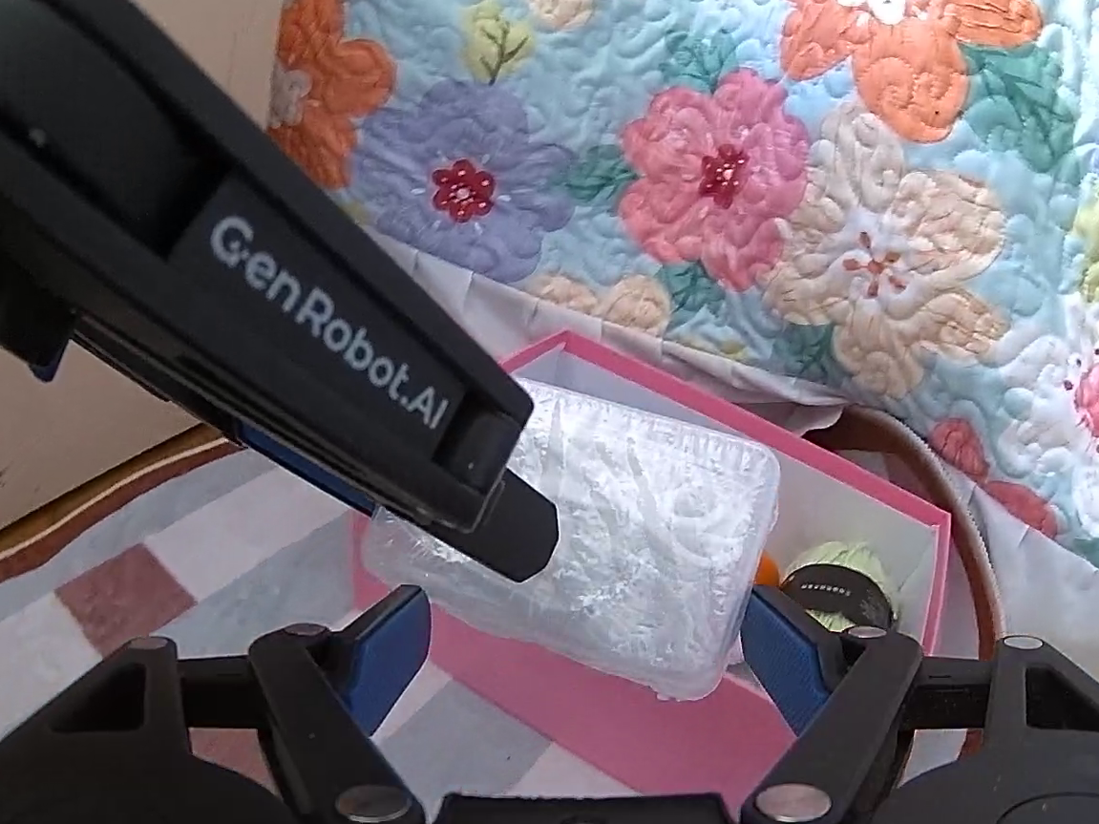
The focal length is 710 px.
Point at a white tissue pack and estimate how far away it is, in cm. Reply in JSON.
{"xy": [666, 509], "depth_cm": 14.1}
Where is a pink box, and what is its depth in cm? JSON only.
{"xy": [719, 742], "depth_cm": 28.2}
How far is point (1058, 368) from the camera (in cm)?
33.2
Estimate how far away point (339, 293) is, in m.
0.06
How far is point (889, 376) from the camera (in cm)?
40.9
